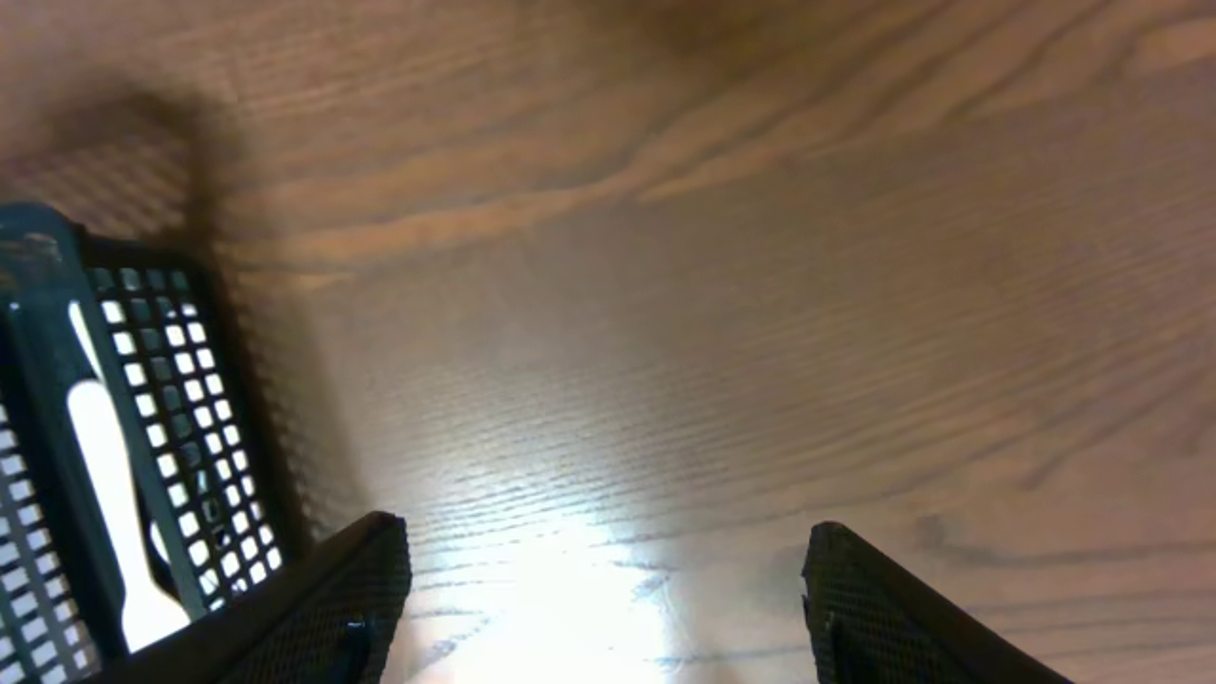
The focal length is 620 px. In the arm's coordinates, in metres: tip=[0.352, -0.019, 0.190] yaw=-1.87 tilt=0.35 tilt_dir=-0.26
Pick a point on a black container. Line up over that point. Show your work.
Black container: pixel (166, 367)
Where the gripper would land: (611, 379)
Gap right in the picture ≈ -0.179 m
Gap up in the picture ≈ 0.011 m
Picture right, in the arm's axes = (cos(yaw), sin(yaw)) = (cos(-1.87), sin(-1.87)) = (-0.295, -0.956)
Picture up, in the arm's axes = (-sin(yaw), cos(yaw)) = (0.956, -0.295)
Move = gap right * picture right + gap up * picture up = -0.179 * (-0.295, -0.956) + 0.011 * (0.956, -0.295) = (0.063, 0.168) m
Target = tip + move = (0.352, -0.019) + (0.063, 0.168) = (0.415, 0.149) m
Length of the move = sqrt(0.063^2 + 0.168^2) = 0.179 m
Lined up already (within 0.02 m)? 0.179 >= 0.02, so no
